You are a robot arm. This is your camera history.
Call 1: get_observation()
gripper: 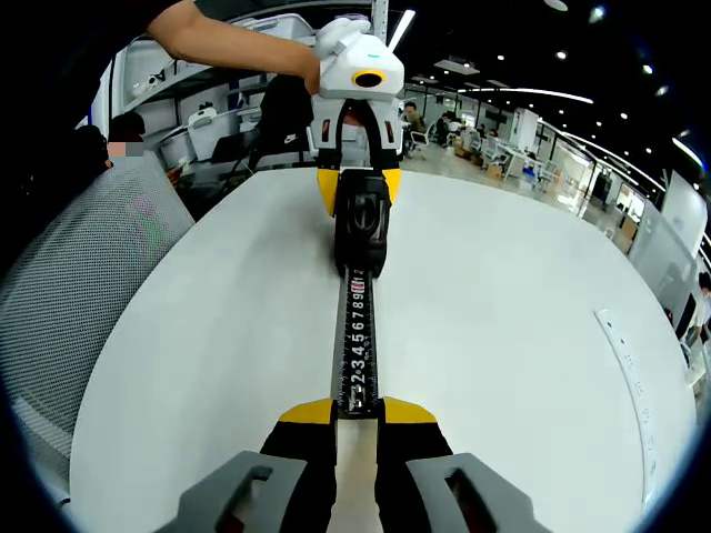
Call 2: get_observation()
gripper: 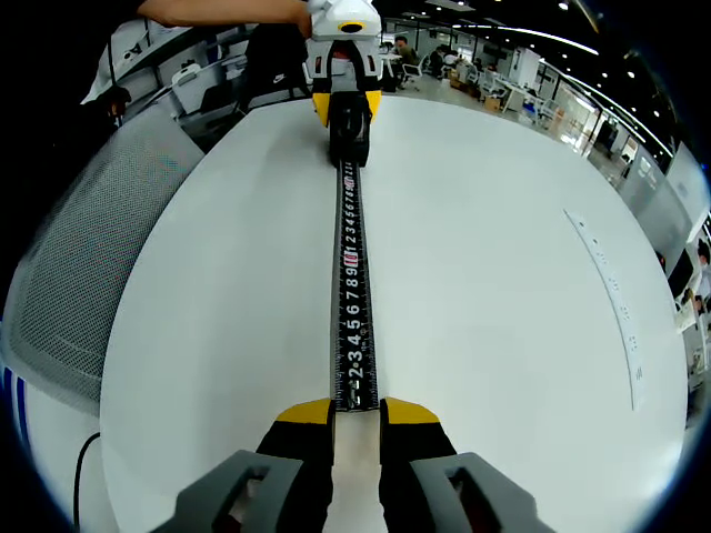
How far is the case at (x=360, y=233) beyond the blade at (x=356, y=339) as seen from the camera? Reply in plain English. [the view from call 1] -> Approximately 1.5 inches.
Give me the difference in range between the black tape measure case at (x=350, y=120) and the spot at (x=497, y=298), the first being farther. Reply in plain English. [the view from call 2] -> About 1.6 inches.
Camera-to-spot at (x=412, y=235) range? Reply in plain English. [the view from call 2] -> About 7.7 inches from the camera.
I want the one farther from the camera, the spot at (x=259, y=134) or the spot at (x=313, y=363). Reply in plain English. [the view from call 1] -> The spot at (x=259, y=134) sits farther back.
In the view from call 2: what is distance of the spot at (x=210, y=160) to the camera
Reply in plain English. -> That's 11.7 inches.
